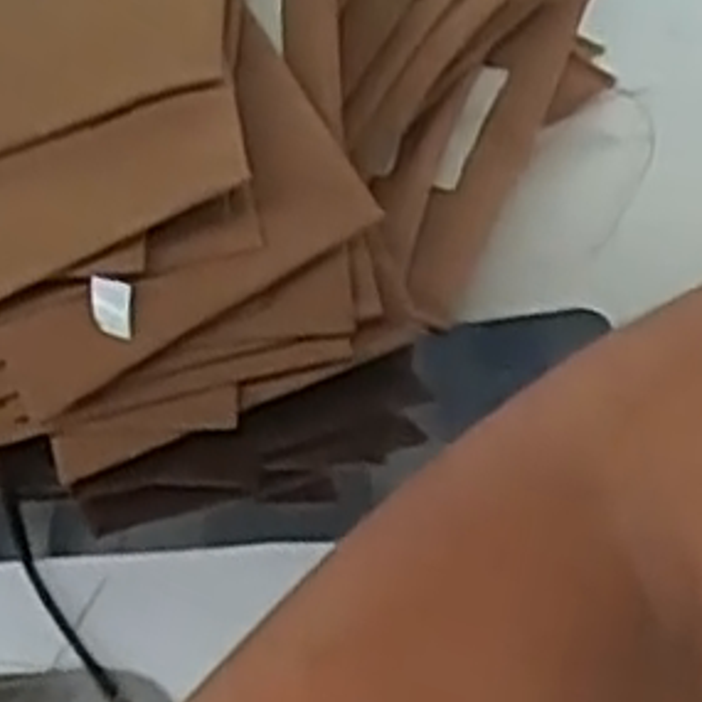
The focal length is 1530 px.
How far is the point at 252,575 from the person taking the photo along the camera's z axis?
1.323 feet

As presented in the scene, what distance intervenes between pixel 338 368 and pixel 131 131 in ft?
0.282

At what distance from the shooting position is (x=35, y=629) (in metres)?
0.403

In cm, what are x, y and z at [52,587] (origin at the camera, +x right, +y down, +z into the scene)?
(-8.0, 6.4, 41.1)

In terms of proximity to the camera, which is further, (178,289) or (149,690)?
(178,289)

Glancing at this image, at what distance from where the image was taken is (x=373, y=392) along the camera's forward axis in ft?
1.460

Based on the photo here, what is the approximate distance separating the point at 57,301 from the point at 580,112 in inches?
8.21

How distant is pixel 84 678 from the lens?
15.37 inches

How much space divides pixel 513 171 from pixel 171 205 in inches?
5.91

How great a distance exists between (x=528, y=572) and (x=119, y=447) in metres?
0.185

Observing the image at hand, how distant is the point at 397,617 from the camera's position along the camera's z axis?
27.2 cm

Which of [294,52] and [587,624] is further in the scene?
[294,52]

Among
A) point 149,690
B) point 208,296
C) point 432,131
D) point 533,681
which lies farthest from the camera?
point 432,131

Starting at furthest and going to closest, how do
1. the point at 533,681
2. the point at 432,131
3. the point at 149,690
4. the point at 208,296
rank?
the point at 432,131 → the point at 208,296 → the point at 149,690 → the point at 533,681

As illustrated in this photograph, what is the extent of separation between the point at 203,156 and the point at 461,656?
185mm

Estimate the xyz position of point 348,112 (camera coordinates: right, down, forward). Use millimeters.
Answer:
(-1, -70, 455)

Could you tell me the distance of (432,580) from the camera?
27.6 centimetres

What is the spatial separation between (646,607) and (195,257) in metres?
0.191

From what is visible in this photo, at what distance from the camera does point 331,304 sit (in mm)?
423

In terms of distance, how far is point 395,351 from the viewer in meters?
0.435

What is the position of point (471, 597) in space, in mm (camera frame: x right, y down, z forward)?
(22, 44, 272)

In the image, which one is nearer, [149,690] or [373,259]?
[149,690]

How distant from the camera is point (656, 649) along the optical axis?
283mm
